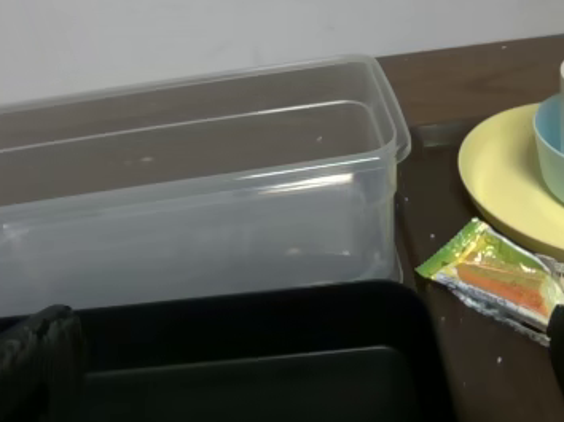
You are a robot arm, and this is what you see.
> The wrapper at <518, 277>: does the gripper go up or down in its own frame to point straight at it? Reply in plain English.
In the gripper's frame, pointing straight at the wrapper at <518, 277> requires the gripper to move down.
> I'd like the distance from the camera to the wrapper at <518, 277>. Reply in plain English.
In this image, the depth of the wrapper at <518, 277> is roughly 293 mm.
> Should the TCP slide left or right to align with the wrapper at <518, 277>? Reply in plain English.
In this image, the wrapper at <518, 277> sits on the gripper's right.
